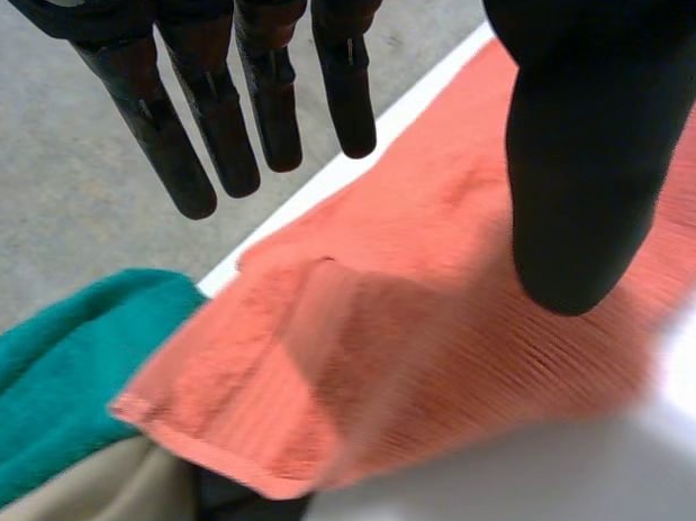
From where the camera sits, does the spot at [99, 112] lie nearer than the spot at [288, 176]? (yes/no)
yes
Which is nearer to us in this shot, the spot at [110, 253] or the spot at [478, 33]?
the spot at [110, 253]
So how far away from us is the spot at [8, 44] in this picture?
approximately 53.5 cm
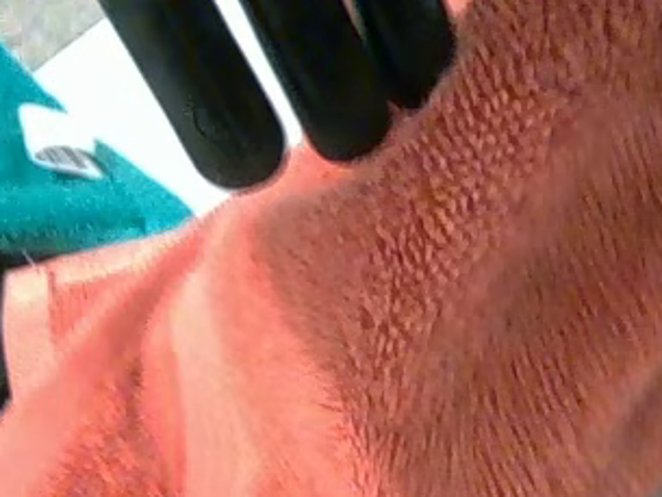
From where the camera sits, does the spot at [77, 53] lie nearer than the spot at [24, 252]? (yes/no)
no
So how far away from us is the spot at [24, 224] in this picture?
approximately 28.4 cm
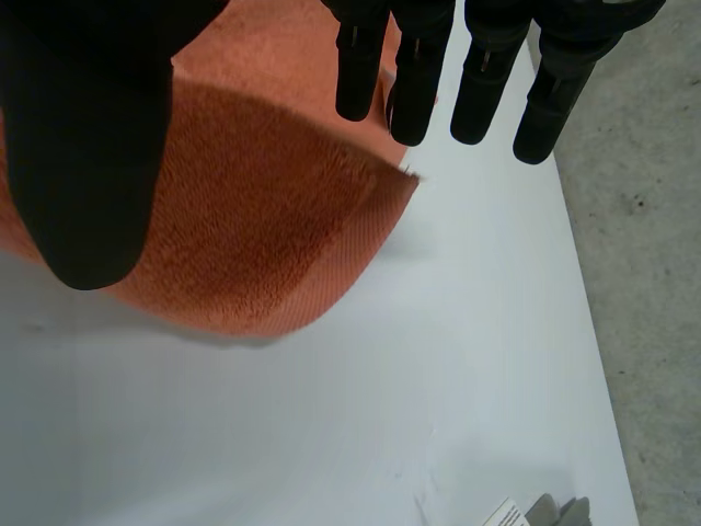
From where the camera sits, does the spot at [517, 184] lie nearer than the spot at [401, 359]? (yes/no)
no
So how far away from us is the spot at [574, 186] in this picture?
approximately 54.0 cm
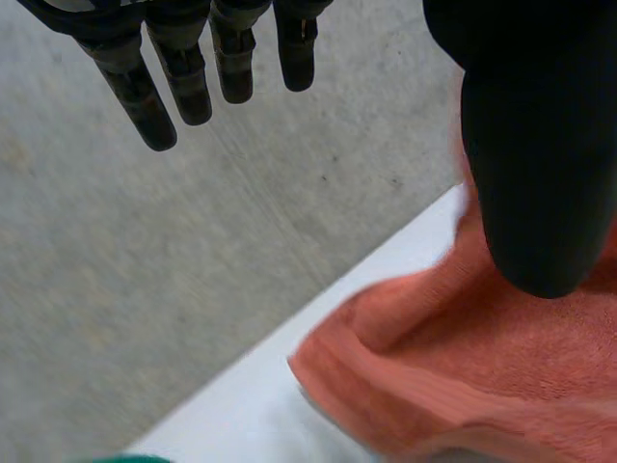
From where the camera sits, does the spot at [289, 149] lie nearer than the spot at [79, 374]? (yes/no)
no
So how far away from us is the spot at [151, 240] in this picture?
approximately 54.2 cm
